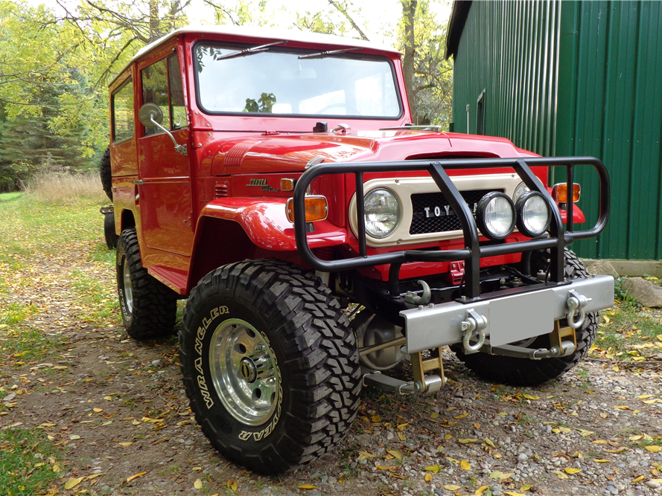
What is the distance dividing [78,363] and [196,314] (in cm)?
219

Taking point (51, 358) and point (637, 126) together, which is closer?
point (51, 358)

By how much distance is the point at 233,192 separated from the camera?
3.09m

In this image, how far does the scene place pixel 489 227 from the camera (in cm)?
247

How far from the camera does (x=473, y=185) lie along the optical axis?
8.84ft

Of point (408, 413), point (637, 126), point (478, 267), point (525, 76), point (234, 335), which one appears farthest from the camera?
point (525, 76)

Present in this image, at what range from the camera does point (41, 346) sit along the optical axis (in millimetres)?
4876

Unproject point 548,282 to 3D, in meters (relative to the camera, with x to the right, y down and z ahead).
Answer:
(1.05, 0.16, 2.70)

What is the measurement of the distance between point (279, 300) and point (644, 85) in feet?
16.4

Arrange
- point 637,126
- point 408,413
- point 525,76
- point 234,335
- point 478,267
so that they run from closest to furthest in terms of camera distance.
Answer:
point 478,267
point 234,335
point 408,413
point 637,126
point 525,76

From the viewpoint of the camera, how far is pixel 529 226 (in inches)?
101

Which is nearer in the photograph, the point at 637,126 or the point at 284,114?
the point at 284,114

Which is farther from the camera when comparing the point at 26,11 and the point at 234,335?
the point at 26,11

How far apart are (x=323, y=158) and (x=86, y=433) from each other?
212 cm

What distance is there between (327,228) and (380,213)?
0.82 ft

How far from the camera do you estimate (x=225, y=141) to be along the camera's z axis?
3.35 metres

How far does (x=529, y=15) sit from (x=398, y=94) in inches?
152

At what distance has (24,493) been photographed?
8.65 ft

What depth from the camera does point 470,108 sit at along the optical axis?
43.4 ft

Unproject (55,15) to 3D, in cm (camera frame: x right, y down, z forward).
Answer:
(-622, -524, 1279)

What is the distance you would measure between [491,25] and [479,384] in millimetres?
7665

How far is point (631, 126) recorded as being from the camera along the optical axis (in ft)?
18.5

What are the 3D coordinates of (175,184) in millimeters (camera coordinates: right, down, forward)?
(-1011, -416, 3672)
